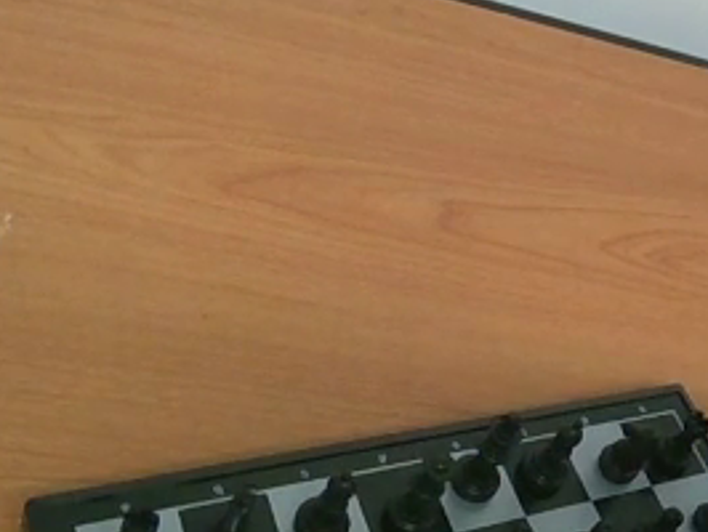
- In this picture, how far from the camera is the point at x=302, y=341, in millimetres? Answer in JSON.
- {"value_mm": 447}
- In this picture, how far from the camera is the point at x=238, y=51, in millimetres? Answer in JSON.
- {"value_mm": 564}
- In this picture, how far from the camera is the point at x=405, y=222, in millimetres? Answer in JSON.
- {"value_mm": 513}
